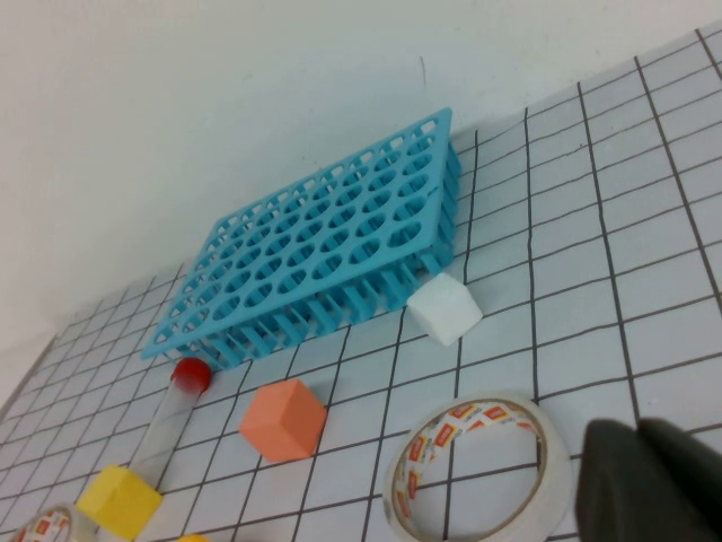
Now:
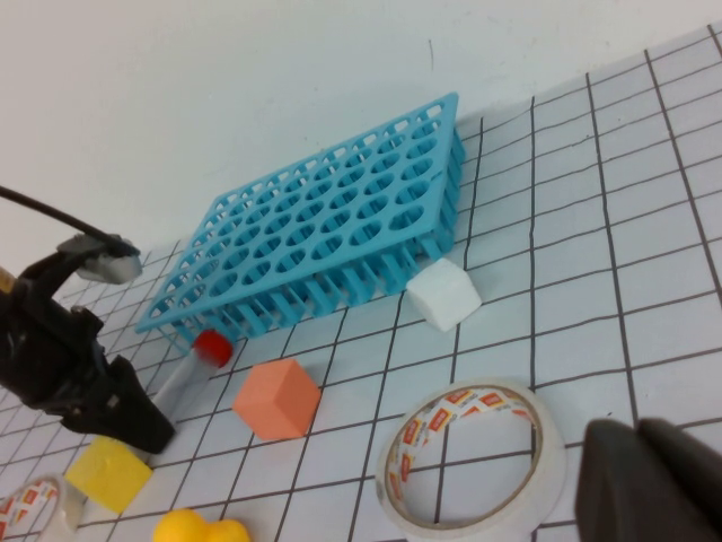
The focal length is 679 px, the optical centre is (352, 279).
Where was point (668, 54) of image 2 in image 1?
[658, 60]
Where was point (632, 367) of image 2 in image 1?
[633, 375]
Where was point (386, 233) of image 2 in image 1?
[385, 250]
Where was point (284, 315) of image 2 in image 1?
[288, 335]
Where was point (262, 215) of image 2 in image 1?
[262, 236]
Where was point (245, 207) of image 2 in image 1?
[246, 229]
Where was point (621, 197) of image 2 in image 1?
[616, 204]
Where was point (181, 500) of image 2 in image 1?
[191, 526]
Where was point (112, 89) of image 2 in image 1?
[110, 119]
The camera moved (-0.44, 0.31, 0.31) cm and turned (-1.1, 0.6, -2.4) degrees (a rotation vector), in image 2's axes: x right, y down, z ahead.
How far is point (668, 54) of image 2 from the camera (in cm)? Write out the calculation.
In image 1: (658, 60)
Lens distortion: small
With the camera's turn undone = (658, 60) rotated by (1.1, -0.6, 2.4) degrees = (661, 60)
Shift in x = 661 - 668 = -7 px, too small to triangulate
Estimated depth ≈ 53.9 cm
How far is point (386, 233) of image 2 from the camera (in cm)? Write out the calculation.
In image 1: (385, 250)
Lens distortion: small
With the camera's turn undone = (385, 250) rotated by (1.1, -0.6, 2.4) degrees = (379, 238)
Shift in x = 379 - 386 = -7 px, too small to triangulate
Estimated depth ≈ 45.1 cm
